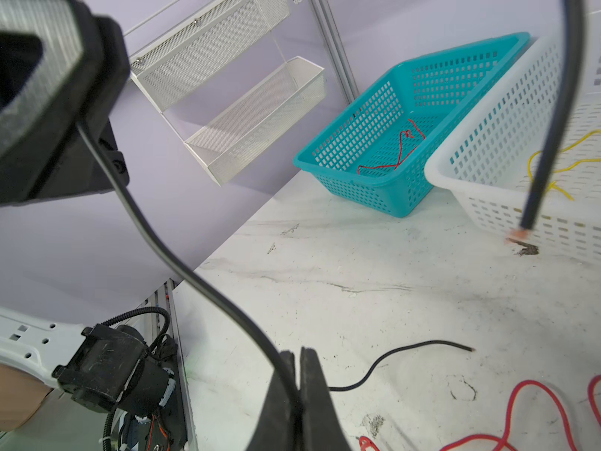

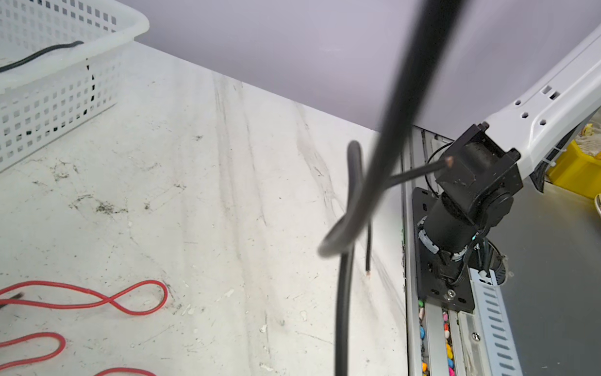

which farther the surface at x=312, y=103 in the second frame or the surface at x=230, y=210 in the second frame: the surface at x=312, y=103 in the second frame
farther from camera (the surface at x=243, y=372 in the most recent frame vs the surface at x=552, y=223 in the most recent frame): the surface at x=552, y=223 in the most recent frame
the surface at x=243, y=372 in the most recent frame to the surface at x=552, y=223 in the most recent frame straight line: 579 millimeters
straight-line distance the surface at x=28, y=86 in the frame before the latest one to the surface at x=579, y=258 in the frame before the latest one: 395 millimeters
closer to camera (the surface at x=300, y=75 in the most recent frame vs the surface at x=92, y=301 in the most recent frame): the surface at x=92, y=301 in the most recent frame
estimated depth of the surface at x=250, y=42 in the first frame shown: 476 millimeters
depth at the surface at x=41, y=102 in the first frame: 69 millimeters
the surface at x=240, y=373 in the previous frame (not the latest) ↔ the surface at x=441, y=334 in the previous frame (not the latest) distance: 267 millimeters
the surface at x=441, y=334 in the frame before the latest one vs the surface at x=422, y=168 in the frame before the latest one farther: the surface at x=422, y=168 in the frame before the latest one
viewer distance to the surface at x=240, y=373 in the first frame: 364 millimeters
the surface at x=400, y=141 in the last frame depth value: 84 millimeters
